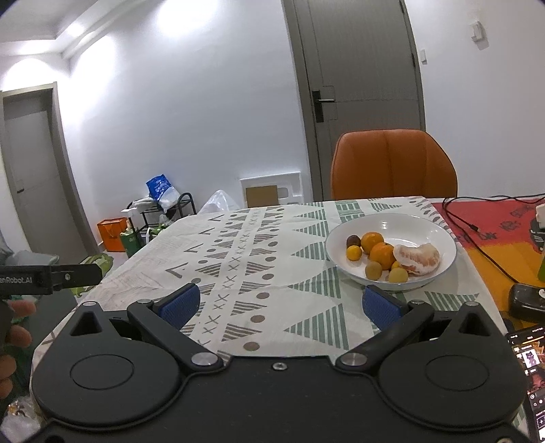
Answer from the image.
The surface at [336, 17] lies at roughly 130.8 cm from the camera.
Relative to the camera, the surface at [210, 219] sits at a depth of 67.4 cm.
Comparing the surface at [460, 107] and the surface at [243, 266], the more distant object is the surface at [460, 107].
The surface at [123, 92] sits 174.3 cm from the camera.
